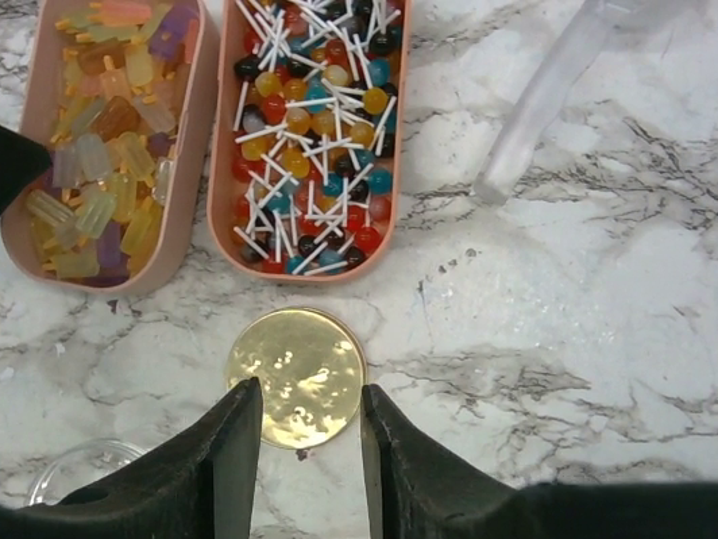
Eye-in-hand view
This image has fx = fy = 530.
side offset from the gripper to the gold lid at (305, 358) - Left by 0.8 centimetres.
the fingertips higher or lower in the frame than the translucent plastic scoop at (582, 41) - Lower.
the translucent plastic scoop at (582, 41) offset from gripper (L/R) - Right by 14.6 centimetres.
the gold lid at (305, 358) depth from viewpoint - 31.1 centimetres.
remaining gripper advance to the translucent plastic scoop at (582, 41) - 22.4 centimetres.
